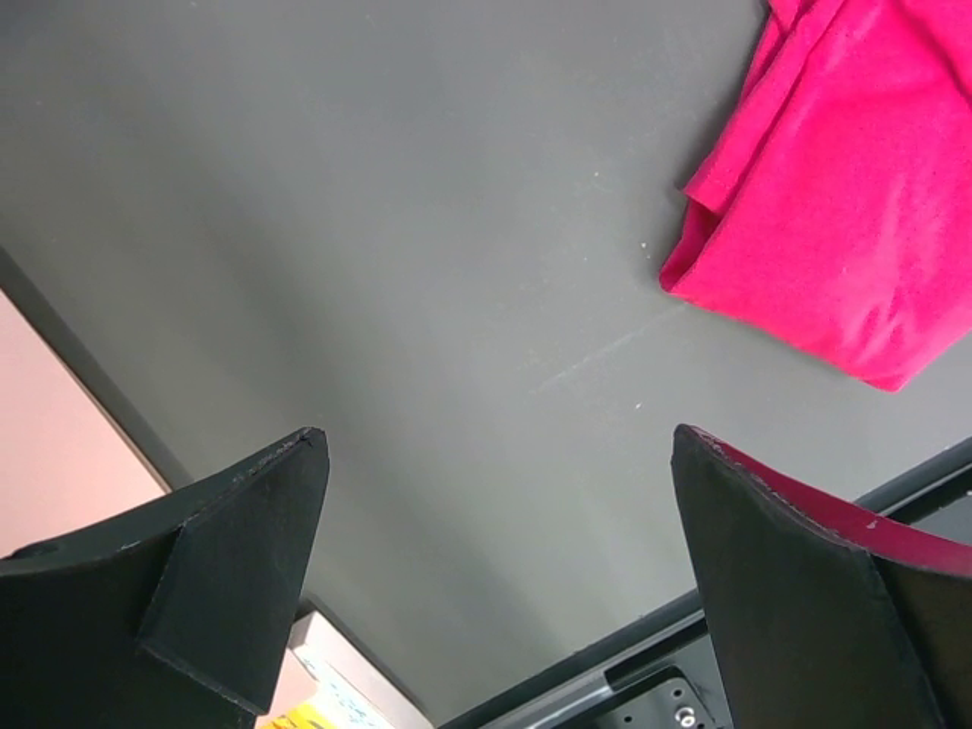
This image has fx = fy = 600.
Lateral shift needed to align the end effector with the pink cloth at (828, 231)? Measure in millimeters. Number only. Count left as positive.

-166

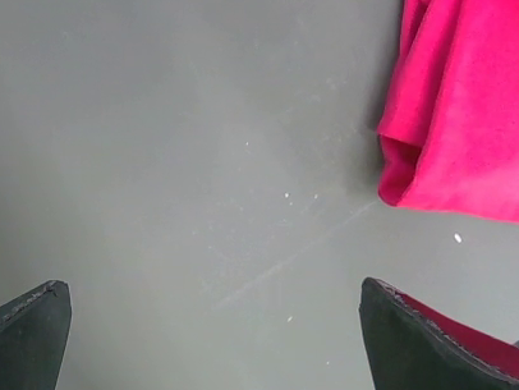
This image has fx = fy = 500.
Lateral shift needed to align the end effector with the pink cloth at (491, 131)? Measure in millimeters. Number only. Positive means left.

-175

